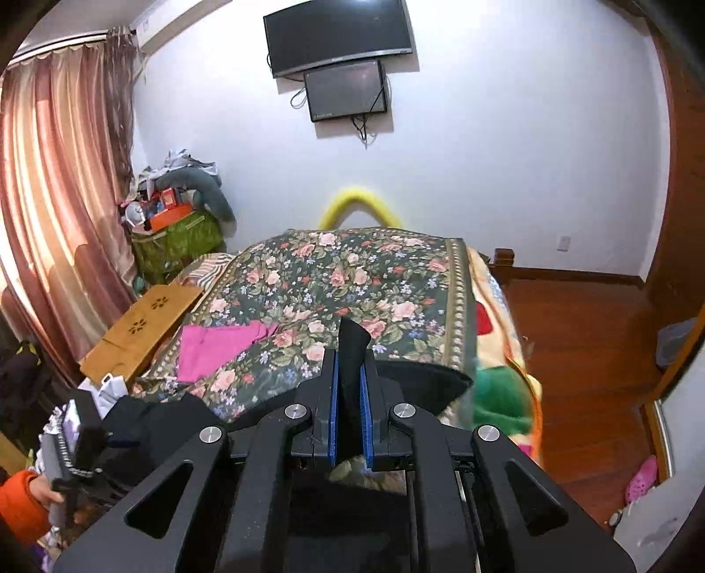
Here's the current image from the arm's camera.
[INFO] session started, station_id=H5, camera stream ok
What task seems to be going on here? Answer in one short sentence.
A gripper seems to be handling a piece of black cloth by the bed.
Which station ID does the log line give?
Station H5
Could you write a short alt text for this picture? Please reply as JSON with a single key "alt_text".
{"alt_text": "Wide-angle view past a black gripper of a bedroom with a floral-covered bed, striped curtains and a reddish wood floor."}
How far away does the wooden lap table at (141,326) sit from the point where this was shot?
Estimated at 29.4in.
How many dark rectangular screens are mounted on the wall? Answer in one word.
Two
Find the distance between the spot at pixel (199,281) and the camera.
It's roughly 39.2in from the lens.
